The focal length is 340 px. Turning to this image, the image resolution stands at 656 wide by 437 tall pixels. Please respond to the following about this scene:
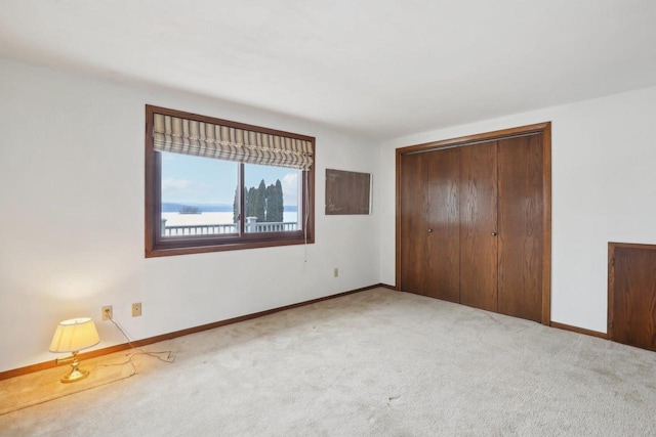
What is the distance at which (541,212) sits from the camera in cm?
348

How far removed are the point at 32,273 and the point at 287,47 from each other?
2.40m

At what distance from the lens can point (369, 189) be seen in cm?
492

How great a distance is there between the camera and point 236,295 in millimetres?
3479

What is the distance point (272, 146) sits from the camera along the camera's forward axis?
3686 mm

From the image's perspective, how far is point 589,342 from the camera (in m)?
2.97

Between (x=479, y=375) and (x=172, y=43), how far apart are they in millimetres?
3019

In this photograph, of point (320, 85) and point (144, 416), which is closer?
point (144, 416)

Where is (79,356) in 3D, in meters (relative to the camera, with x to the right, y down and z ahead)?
(-1.93, 1.07, 2.61)

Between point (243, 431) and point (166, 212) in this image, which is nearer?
point (243, 431)

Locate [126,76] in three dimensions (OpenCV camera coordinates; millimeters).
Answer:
(-1561, -1104, 2600)

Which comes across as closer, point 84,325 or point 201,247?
point 84,325

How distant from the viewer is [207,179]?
3367 millimetres

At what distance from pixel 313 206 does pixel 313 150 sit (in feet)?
2.24

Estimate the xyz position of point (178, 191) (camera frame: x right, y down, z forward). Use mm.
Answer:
(-1409, -252, 3170)

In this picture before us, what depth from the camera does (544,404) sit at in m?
2.02

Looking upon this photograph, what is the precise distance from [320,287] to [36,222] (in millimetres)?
2870

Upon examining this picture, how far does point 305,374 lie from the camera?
7.84 feet

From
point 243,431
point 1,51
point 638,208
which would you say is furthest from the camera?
point 638,208

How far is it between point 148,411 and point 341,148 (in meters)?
3.52

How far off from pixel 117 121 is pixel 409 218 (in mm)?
3579

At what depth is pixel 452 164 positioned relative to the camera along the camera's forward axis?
4238 millimetres

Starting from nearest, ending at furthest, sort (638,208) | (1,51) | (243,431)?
(243,431)
(1,51)
(638,208)
